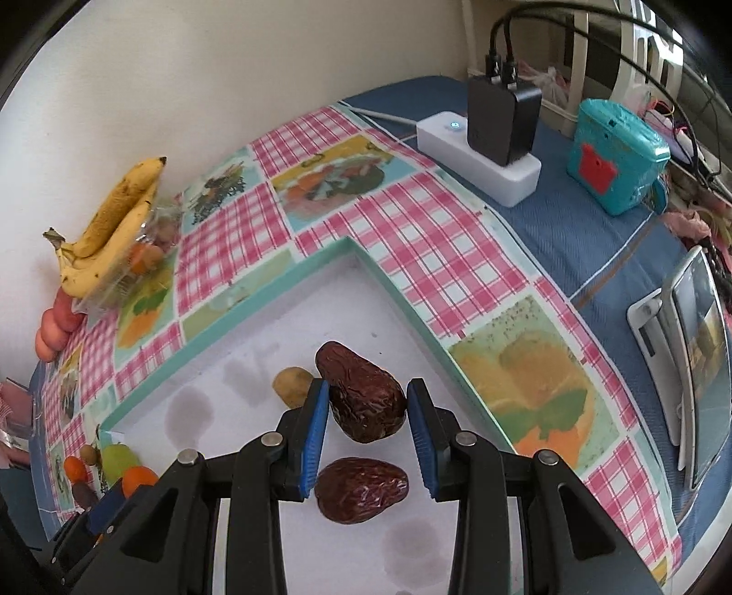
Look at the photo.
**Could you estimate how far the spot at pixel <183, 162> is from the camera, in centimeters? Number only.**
29.8

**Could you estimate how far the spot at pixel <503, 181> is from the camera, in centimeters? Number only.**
17.4

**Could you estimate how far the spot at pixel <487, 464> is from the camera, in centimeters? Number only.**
6.3

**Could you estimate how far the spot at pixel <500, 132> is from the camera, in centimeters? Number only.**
14.8

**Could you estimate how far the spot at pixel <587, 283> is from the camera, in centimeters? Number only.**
14.8

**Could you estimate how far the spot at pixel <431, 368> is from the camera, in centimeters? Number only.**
15.1

